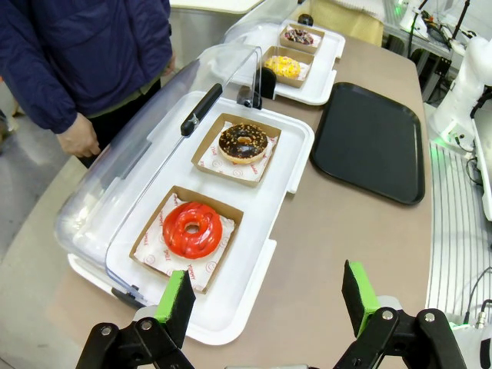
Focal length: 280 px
### If the right half of the photo were blacked out, could you still see the black tray at 367,142?
no

### If a crop mistakenly cut the black tray at 367,142 out of the photo, which half was removed, right or left?
right

